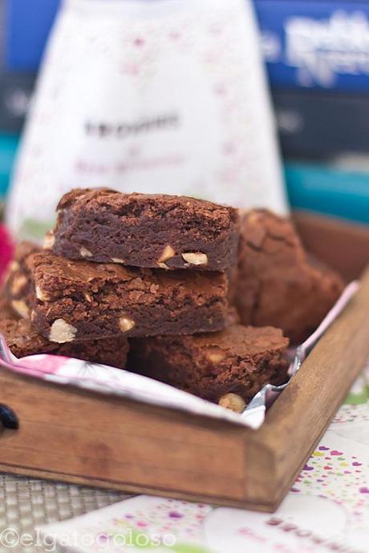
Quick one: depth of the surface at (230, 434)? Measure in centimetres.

approx. 31.5 centimetres

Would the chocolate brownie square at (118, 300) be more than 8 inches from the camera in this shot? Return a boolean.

true

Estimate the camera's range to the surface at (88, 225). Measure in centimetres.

approx. 34.9 centimetres

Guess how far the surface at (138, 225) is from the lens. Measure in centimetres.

approx. 34.5 centimetres

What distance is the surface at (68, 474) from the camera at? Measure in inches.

approx. 13.3 inches

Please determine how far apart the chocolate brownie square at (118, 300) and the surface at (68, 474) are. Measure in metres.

approx. 0.051 metres

